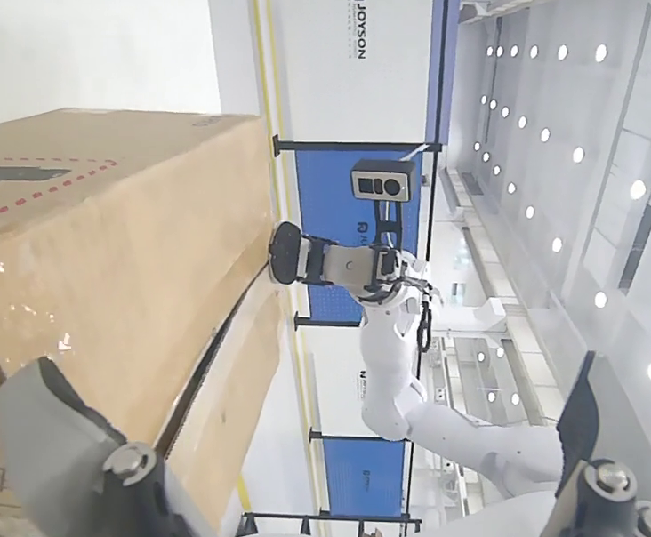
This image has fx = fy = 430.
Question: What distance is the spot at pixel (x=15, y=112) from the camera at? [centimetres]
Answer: 33.6 centimetres

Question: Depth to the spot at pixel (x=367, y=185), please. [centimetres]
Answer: 46.5 centimetres

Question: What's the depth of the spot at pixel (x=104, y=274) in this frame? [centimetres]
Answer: 16.2 centimetres

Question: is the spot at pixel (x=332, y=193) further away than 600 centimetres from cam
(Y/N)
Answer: N

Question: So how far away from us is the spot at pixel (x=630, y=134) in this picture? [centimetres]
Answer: 488.4 centimetres

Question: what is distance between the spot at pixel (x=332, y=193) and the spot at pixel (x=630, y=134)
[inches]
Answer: 160.6 inches

